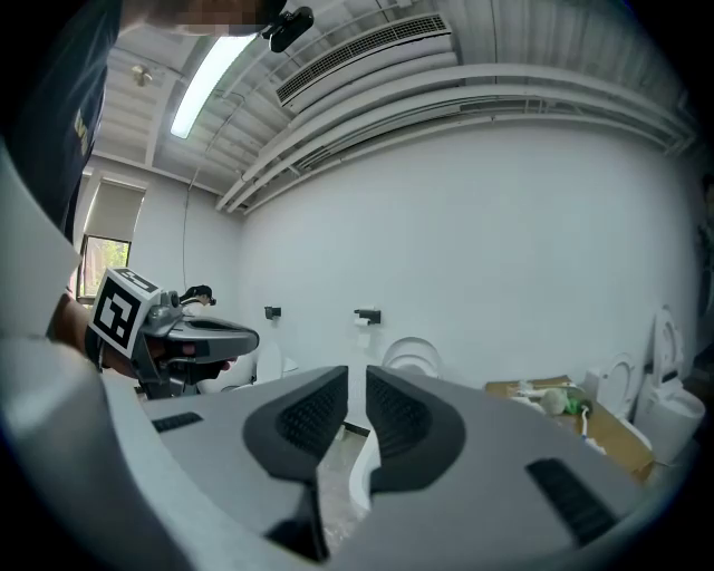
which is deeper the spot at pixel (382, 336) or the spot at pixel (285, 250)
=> the spot at pixel (285, 250)
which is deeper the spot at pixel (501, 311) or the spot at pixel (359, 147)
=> the spot at pixel (359, 147)
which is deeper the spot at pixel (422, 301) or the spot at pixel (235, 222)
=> the spot at pixel (235, 222)
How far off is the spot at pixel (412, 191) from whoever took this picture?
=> 112.6 cm
